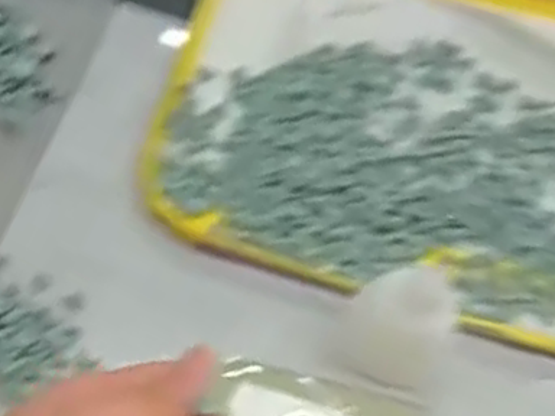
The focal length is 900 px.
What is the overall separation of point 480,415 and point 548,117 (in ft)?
0.535

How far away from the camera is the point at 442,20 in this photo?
1.682 feet

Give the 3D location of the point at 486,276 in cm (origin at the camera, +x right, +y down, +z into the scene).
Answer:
(10.2, 3.3, 45.5)

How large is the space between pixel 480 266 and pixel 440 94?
0.099 m

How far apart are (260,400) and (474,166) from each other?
0.168 metres

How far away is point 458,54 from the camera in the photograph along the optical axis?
0.508 metres

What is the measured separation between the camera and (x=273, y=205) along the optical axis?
44.7cm

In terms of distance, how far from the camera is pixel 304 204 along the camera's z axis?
0.448 m

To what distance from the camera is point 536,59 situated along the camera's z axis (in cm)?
51.1

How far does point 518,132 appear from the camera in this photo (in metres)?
0.490

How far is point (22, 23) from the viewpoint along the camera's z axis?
48.0 centimetres

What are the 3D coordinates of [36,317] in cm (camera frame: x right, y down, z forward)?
(-11.1, 5.0, 40.9)

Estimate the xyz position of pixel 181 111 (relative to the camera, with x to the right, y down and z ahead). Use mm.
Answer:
(-51, -50, 469)

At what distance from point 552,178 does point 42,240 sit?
26.3 centimetres

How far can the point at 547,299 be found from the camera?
0.455 meters

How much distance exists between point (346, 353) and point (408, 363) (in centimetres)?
2.6

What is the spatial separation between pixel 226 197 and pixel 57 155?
90mm

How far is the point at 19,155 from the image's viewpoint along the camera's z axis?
452 mm
